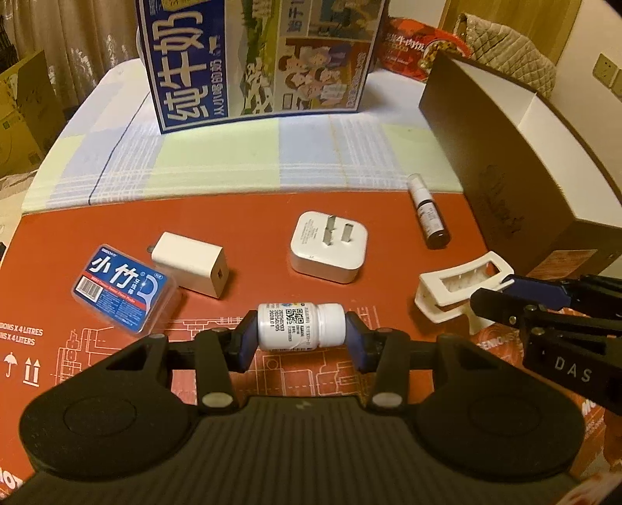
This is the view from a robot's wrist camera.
Camera distance of the surface at <435, 136> (mm)? Just the number.
384
Camera distance of the surface at <472, 419> (mm)? Just the number.
47
Camera distance of the surface at <281, 342> (mm)? Just the number.
135
Camera distance of the surface at <535, 154> (mm)? Just the number.
190
Camera distance of the surface at <400, 114> (mm)? Just the number.
405
